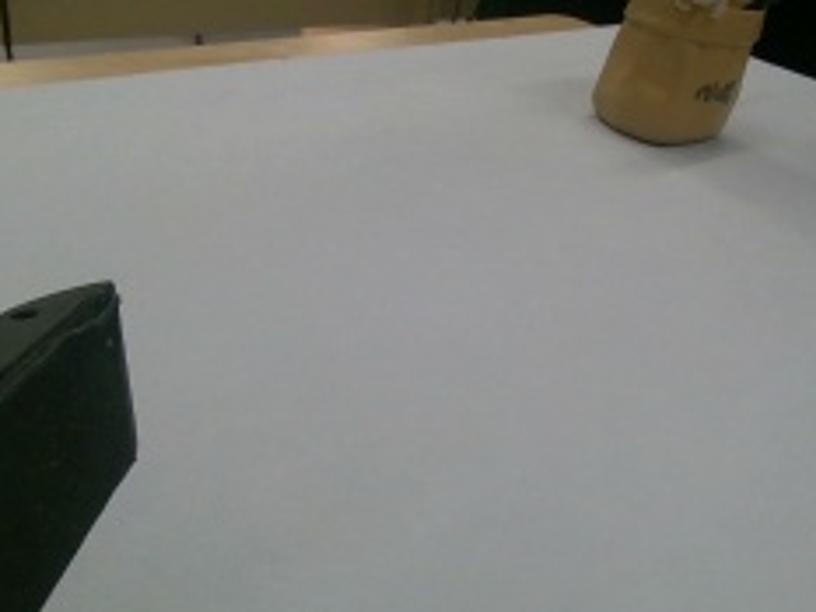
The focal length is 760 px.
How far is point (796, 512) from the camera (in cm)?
20.9
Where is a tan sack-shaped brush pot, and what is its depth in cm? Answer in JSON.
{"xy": [667, 89], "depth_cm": 41.8}
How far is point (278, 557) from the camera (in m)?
0.175
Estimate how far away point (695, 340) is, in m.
0.274
